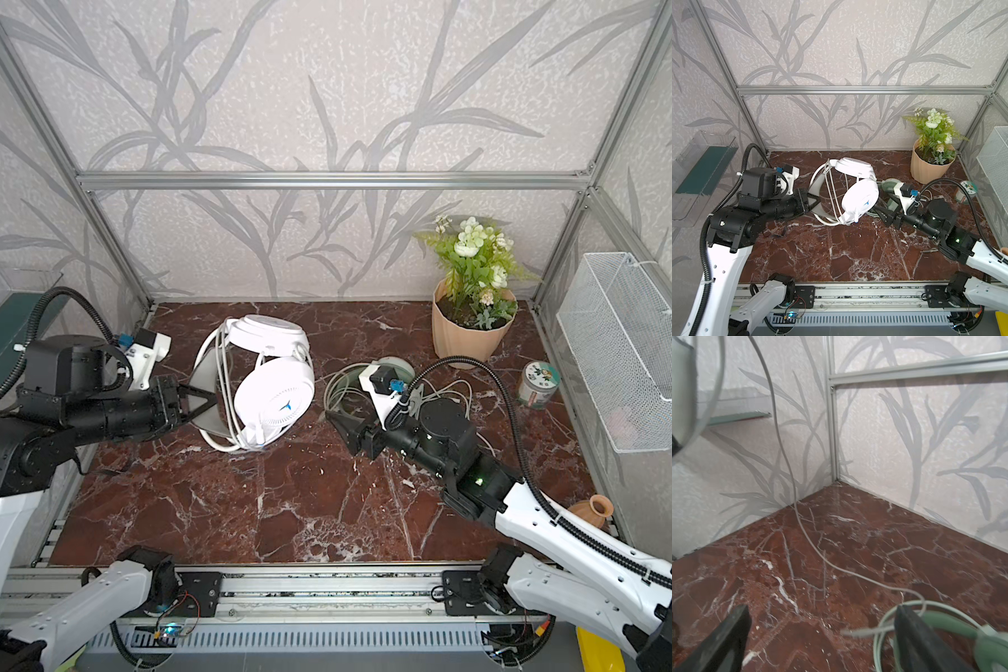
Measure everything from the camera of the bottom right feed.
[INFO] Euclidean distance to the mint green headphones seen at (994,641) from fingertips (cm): 32
